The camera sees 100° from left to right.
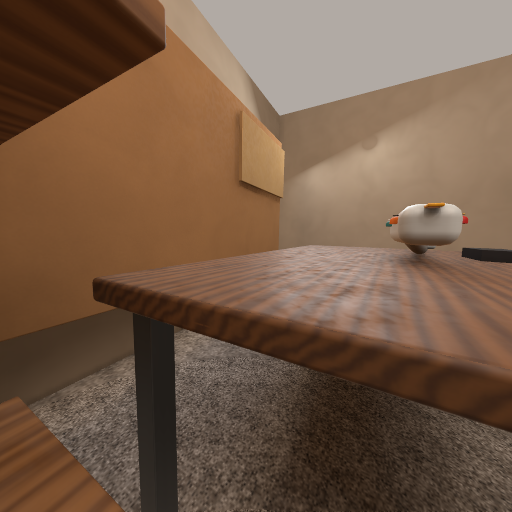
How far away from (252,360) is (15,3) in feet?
4.90

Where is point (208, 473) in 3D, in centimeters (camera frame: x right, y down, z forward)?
(-16.1, 73.8, 72.1)

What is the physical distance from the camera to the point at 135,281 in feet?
1.29

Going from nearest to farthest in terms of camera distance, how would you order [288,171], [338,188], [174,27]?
[174,27], [338,188], [288,171]

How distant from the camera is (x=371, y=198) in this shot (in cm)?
273.9

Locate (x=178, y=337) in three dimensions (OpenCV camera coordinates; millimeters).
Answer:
(-602, 633, 1649)

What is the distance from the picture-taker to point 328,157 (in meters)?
2.94

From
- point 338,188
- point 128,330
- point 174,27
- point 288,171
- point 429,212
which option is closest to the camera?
point 429,212

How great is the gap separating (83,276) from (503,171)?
3604mm

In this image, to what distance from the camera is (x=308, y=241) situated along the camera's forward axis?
3.17 metres

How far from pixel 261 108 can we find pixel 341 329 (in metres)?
3.18

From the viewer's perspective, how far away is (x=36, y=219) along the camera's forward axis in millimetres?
733

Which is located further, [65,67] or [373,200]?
[373,200]

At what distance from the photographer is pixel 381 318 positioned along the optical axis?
0.24 metres

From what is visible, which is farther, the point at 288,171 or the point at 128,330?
the point at 288,171

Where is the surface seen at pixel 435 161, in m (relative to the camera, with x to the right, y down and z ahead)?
(2.036, -1.072, 2.410)

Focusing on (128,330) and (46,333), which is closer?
(46,333)

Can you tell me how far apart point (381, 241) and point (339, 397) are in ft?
7.31

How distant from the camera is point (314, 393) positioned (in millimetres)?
1093

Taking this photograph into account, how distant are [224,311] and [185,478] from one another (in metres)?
0.82

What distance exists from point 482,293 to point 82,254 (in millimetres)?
1192

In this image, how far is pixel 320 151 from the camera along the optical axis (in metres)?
2.99

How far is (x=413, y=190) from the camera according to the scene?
8.289 ft
